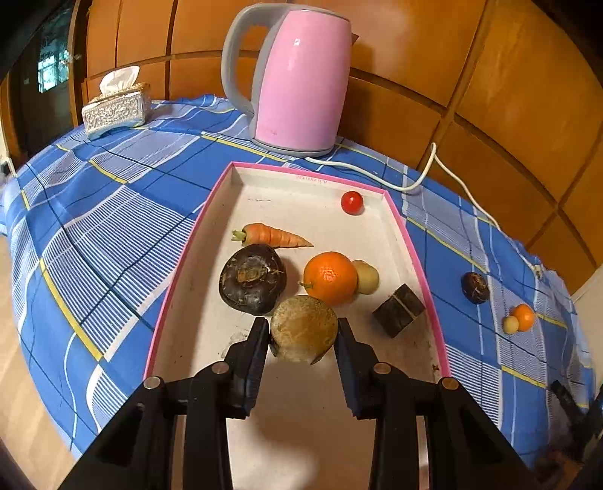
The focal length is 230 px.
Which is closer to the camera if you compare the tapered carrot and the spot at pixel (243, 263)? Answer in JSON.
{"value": "spot at pixel (243, 263)"}
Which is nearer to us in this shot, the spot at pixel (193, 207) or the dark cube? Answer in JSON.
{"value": "dark cube"}
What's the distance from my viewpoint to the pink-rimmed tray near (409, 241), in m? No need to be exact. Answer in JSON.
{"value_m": 0.20}
